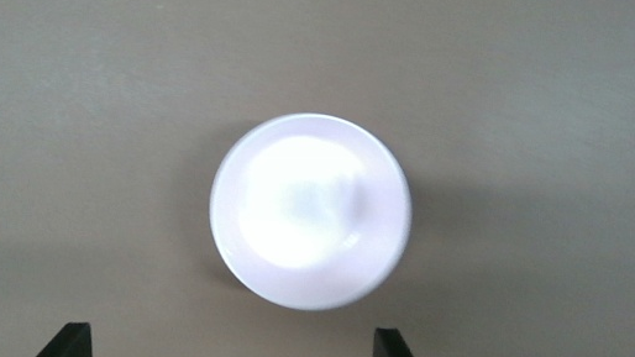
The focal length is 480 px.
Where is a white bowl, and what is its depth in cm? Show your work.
Location: (310, 197)
Endpoints: (210, 211), (410, 211)
Size in pixels = 410 - 210 = 200 px
True size ≈ 12.5 cm
Depth = focal length * true size / size in pixels = 480 * 12.5 / 200 = 30.0 cm
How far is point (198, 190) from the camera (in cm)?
33.5
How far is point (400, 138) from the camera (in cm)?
33.2
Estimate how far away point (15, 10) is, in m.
0.325
